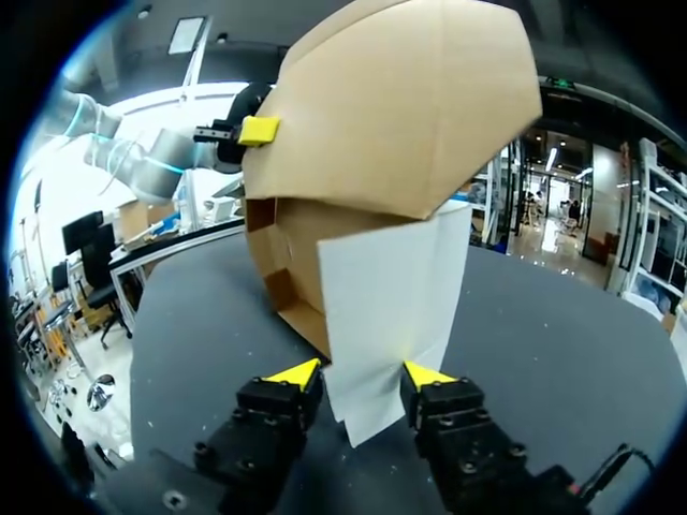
(1) What depth does the camera see the surface at (542, 237) at? Answer in inches.
Solution: Around 149.1 inches.
(2) Check whether the distance from the camera to the surface at (456, 312) is below 7.7 inches.
Solution: No.
(3) What is the depth value of the surface at (305, 303)? Answer in inches.
Solution: Around 10.4 inches.
(4) Which one is deeper in the image, the surface at (329, 453) or the surface at (247, 343)?
Solution: The surface at (247, 343).
(5) What depth would a depth sensor at the camera report for the surface at (454, 410)? Answer in inches.
Solution: Around 2.6 inches.
(6) How far does the surface at (426, 387) lie from the point of view of this shot? Answer in inches.
Solution: Around 3.0 inches.
